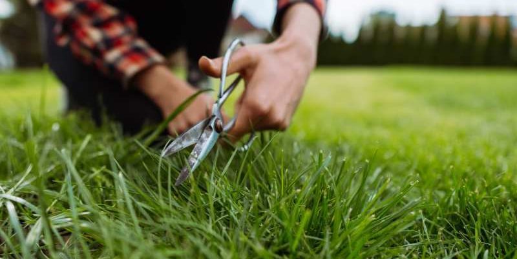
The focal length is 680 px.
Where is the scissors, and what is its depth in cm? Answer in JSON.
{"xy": [208, 125], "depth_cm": 82.4}
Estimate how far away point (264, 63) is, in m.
0.902
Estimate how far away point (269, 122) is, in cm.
90.6
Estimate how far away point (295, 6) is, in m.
1.028
